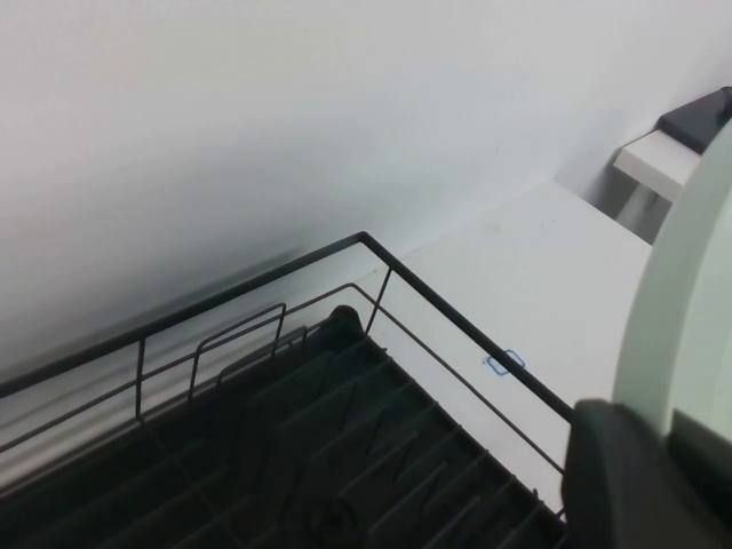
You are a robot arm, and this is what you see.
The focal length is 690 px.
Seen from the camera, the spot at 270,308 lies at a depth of 617 millimetres.
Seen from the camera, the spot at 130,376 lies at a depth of 524 millimetres.
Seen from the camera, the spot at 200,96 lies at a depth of 393 millimetres.
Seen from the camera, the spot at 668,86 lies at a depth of 1020 millimetres.
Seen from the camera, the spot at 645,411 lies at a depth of 104 millimetres.
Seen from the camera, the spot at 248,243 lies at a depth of 524 millimetres.
